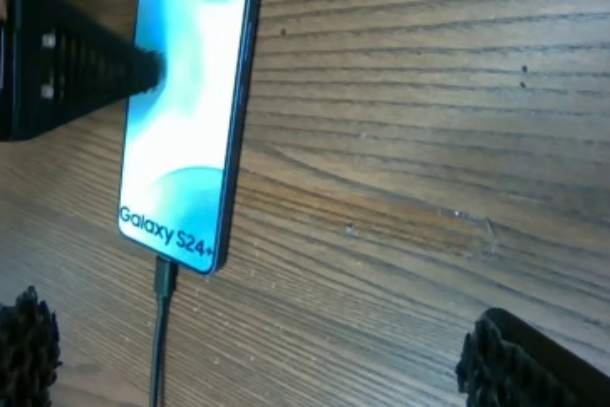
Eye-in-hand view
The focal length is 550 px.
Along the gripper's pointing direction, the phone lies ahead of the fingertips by 18.4 cm.
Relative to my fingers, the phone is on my left.
